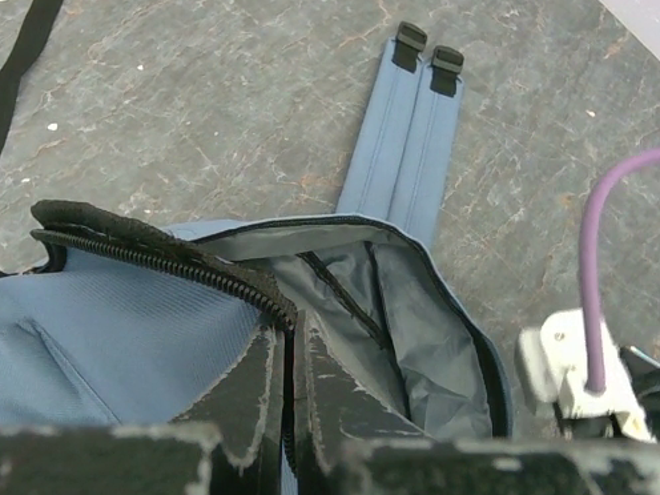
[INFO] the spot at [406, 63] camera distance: 58 centimetres
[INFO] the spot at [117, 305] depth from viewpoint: 34 centimetres
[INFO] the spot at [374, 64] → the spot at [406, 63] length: 3 centimetres
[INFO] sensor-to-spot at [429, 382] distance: 38 centimetres
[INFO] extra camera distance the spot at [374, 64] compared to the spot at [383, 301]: 19 centimetres
